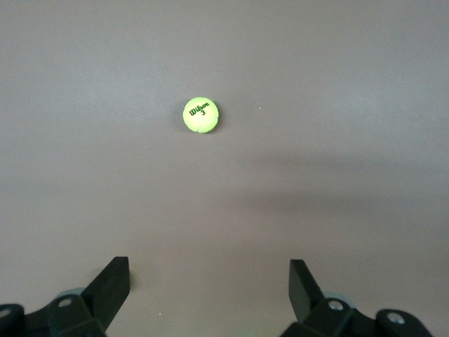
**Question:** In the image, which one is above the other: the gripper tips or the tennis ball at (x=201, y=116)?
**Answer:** the tennis ball at (x=201, y=116)

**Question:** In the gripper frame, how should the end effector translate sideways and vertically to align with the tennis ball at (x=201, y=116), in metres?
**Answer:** 0.037 metres left, 0.135 metres up

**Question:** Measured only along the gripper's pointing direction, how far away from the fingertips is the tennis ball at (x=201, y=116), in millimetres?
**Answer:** 360 millimetres

